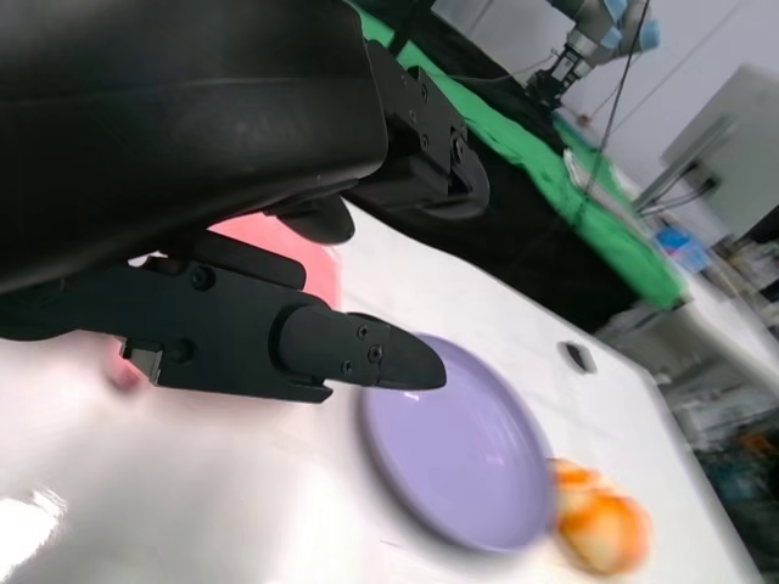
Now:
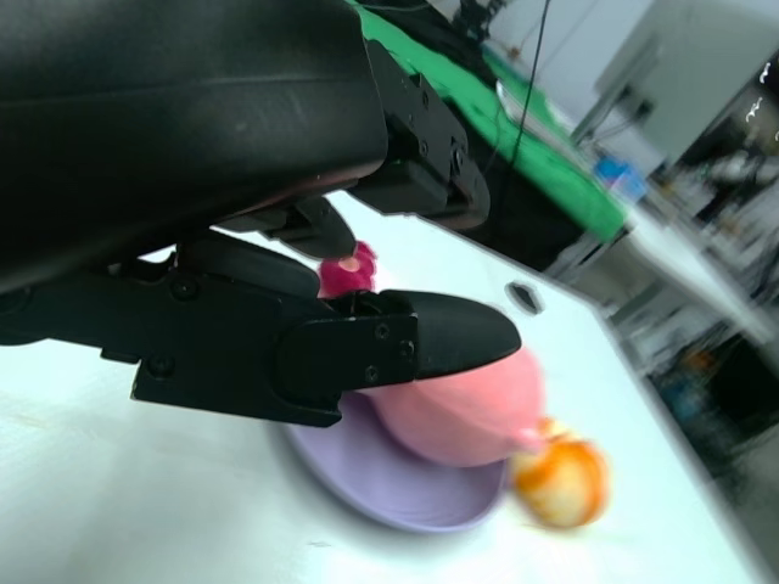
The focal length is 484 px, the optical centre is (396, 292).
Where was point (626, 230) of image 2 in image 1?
[682, 301]
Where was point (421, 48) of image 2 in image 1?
[498, 114]
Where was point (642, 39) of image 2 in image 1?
[712, 117]
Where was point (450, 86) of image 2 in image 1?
[522, 154]
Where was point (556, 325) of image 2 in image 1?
[606, 386]
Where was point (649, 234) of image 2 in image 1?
[706, 306]
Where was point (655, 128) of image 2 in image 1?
[720, 203]
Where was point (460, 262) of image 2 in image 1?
[519, 316]
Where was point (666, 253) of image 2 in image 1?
[723, 328]
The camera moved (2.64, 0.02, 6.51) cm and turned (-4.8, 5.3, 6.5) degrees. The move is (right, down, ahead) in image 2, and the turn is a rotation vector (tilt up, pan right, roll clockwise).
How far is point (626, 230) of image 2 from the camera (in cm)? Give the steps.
Match in image 1: (682, 301)
Lens distortion: small
Without the rotation = (682, 301) rotated by (4.8, -5.3, -6.5) degrees = (623, 232)
Disparity in x = 623 - 626 = -3 px, too small to triangulate
Estimated depth ≈ 109.5 cm
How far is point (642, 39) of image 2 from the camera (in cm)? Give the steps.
Match in image 1: (712, 117)
Lens distortion: small
Without the rotation = (712, 117) rotated by (4.8, -5.3, -6.5) degrees = (639, 48)
Disparity in y = 48 - 39 = 9 px, too small to triangulate
Estimated depth ≈ 158.2 cm
